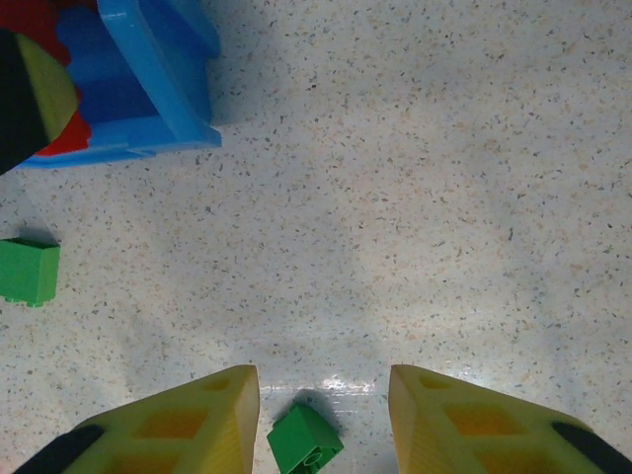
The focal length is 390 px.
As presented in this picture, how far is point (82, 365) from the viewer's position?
273 mm

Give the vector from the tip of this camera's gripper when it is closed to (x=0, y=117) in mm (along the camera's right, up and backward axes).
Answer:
(-104, 75, -31)

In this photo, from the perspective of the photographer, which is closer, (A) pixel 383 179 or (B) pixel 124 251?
(A) pixel 383 179

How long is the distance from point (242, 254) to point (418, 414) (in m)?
0.20

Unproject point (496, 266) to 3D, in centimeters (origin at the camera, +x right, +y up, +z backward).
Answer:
(11.2, -1.6, -24.1)

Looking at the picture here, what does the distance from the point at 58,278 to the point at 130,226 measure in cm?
6.7

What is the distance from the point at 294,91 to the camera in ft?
0.79

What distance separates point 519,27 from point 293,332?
0.23 meters

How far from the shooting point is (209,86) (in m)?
0.24

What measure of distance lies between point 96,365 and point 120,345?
2.6 centimetres

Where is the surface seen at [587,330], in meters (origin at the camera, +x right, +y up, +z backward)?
(0.169, -0.056, -0.240)

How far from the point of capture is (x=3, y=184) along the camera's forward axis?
26.3 centimetres

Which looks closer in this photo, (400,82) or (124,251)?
(400,82)

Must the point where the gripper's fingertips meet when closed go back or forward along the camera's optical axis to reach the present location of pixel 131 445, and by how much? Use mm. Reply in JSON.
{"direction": "back", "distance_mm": 35}

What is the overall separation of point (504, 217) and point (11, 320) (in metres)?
0.34

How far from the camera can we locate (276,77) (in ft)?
0.79

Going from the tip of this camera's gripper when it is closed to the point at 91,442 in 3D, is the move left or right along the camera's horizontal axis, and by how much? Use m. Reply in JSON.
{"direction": "left", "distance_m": 0.036}

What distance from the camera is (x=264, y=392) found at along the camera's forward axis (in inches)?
10.38

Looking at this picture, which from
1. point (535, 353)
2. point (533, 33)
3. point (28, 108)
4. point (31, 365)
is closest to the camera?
point (28, 108)

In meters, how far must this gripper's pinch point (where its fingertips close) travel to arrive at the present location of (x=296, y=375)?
0.18

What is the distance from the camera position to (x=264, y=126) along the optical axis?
0.24 meters

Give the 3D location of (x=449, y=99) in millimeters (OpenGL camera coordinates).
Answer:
(80, 86, -232)

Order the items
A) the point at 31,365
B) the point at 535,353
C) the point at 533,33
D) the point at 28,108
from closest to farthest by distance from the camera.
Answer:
the point at 28,108 → the point at 533,33 → the point at 535,353 → the point at 31,365

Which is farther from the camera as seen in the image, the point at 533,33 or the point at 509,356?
the point at 509,356

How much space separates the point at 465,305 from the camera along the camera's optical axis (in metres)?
0.24

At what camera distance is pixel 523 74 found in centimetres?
22.7

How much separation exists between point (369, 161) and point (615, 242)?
0.16 meters
